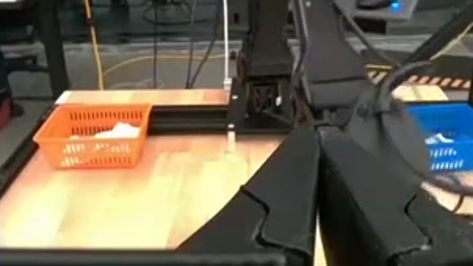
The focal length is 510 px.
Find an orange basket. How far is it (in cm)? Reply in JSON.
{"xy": [72, 147], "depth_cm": 74.6}
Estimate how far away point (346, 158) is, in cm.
8.7
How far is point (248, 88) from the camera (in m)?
0.82
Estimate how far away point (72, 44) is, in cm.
320.5
